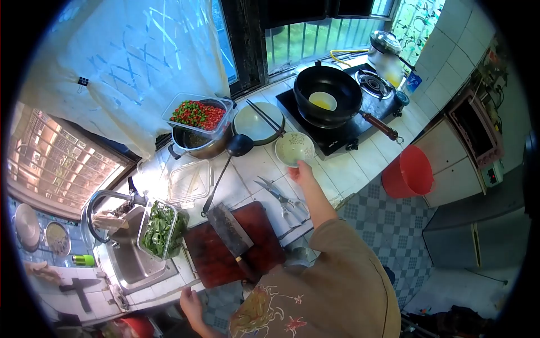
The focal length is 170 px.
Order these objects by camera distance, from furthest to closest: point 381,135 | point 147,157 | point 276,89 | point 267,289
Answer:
point 276,89
point 381,135
point 147,157
point 267,289

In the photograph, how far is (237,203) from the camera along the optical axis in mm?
649

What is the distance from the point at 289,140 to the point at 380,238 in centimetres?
122.0

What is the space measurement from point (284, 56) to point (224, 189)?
2.571 feet

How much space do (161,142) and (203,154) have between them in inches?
10.76

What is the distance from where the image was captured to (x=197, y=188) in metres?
0.667

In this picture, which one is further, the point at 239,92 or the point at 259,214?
the point at 239,92

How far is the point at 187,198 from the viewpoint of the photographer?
0.589 metres

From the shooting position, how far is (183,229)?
59.8cm

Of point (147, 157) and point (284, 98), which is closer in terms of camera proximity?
point (147, 157)

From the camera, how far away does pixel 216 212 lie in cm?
61.5

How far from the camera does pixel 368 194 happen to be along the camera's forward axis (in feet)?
4.354

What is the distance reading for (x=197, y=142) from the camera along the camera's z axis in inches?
27.53

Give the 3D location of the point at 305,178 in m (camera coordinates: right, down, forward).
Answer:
(0.101, 0.014, 0.528)

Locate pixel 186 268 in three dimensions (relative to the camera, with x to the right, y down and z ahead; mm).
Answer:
(-345, 379, 556)

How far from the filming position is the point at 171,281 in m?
0.540

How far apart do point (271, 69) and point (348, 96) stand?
45.2cm

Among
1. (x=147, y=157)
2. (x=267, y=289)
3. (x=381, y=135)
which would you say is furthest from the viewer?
(x=381, y=135)

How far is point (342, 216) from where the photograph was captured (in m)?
1.292

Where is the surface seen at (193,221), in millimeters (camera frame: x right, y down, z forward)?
(-314, 188, 621)

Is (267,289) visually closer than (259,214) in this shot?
Yes

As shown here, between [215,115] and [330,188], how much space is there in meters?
0.516

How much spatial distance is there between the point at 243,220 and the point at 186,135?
0.458 metres
